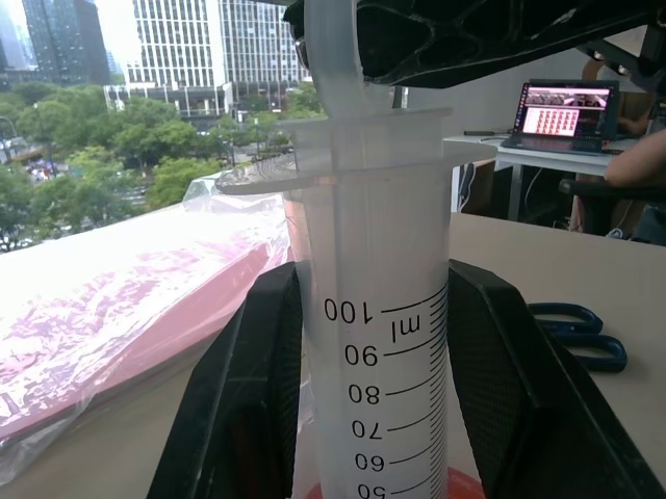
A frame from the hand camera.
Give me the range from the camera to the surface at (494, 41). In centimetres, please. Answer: approx. 7.3 centimetres
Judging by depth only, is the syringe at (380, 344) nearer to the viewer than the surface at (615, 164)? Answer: yes
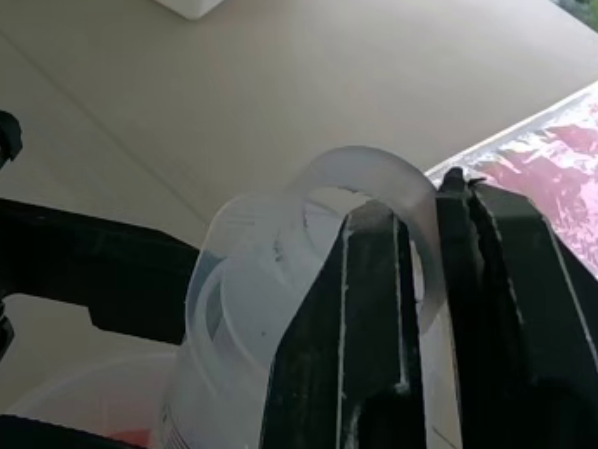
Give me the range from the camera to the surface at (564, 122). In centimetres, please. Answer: approx. 42.5 centimetres
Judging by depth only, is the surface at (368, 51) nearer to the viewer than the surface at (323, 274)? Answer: no
